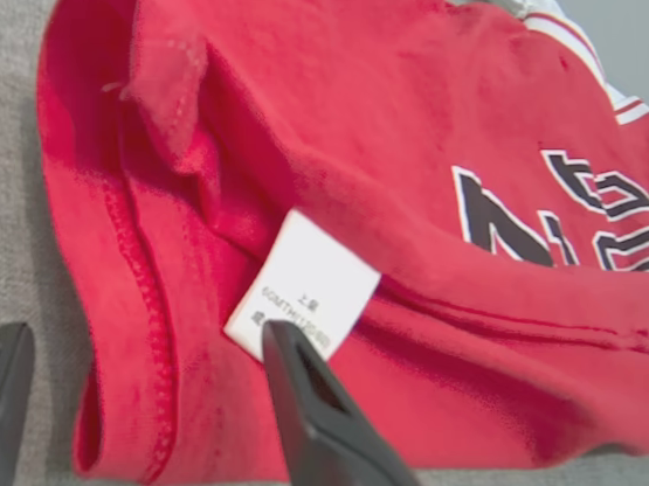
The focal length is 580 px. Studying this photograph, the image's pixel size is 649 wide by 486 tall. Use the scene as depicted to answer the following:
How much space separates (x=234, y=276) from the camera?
12.1 cm

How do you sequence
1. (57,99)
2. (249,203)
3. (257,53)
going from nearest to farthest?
(57,99)
(249,203)
(257,53)

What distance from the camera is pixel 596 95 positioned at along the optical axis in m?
0.330

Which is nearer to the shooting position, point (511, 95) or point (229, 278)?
point (229, 278)

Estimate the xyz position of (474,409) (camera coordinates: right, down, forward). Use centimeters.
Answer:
(3.8, 4.4, 16.6)

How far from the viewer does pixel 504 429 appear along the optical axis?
0.173 m

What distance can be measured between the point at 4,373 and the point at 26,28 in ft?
0.273

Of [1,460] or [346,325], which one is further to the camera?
[346,325]

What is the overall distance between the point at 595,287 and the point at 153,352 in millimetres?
158

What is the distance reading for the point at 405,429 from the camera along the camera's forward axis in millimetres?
147

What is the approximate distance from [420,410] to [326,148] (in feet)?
0.241

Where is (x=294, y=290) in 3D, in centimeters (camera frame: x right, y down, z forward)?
(-0.6, 1.0, 11.9)

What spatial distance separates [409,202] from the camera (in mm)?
187

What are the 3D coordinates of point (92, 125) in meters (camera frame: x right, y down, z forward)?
(-0.043, -0.022, 0.102)

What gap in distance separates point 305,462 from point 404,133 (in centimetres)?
14.4

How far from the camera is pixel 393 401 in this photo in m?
0.147

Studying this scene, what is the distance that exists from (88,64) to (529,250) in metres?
0.173

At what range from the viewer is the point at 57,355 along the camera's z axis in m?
0.097

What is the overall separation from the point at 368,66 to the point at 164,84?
0.127 meters

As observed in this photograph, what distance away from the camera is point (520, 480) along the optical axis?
189 mm

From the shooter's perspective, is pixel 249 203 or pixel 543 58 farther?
pixel 543 58

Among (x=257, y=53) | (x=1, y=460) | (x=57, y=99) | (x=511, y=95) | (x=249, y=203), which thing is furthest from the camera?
(x=511, y=95)

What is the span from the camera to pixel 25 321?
0.087m
